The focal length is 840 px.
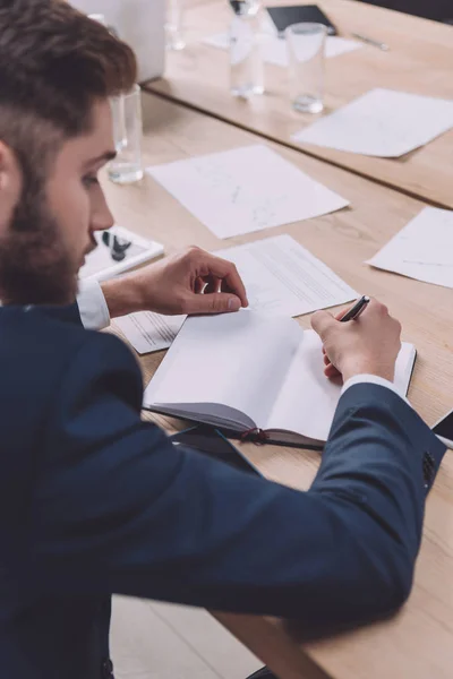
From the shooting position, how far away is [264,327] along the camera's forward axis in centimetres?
112

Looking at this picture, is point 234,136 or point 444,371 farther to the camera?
point 234,136

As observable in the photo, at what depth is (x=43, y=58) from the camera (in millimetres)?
713

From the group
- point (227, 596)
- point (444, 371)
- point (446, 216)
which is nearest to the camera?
point (227, 596)

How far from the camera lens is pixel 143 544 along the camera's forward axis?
0.68 m

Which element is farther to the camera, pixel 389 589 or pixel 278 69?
pixel 278 69

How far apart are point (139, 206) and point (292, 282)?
0.39 metres

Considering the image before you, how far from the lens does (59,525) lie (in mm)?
668

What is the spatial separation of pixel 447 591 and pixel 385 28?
6.17ft

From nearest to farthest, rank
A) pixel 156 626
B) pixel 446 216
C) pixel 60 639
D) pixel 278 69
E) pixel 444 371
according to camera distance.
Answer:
pixel 60 639 < pixel 444 371 < pixel 446 216 < pixel 156 626 < pixel 278 69

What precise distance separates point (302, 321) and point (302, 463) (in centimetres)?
29

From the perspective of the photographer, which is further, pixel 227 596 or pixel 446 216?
pixel 446 216

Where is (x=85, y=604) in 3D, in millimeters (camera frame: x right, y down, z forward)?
(-146, 275, 865)

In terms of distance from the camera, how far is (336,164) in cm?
163

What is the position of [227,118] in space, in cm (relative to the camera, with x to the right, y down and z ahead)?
(0, -49, 185)

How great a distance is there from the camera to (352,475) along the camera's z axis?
82 centimetres

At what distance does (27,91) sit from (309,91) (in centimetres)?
127

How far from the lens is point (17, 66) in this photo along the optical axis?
70 cm

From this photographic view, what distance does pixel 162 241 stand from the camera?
1.40 meters

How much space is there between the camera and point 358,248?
1.36 metres

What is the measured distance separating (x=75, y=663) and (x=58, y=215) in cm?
47

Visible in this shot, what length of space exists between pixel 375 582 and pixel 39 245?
0.42 metres

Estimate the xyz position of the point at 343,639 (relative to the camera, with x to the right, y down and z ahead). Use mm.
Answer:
(105, 270, 749)
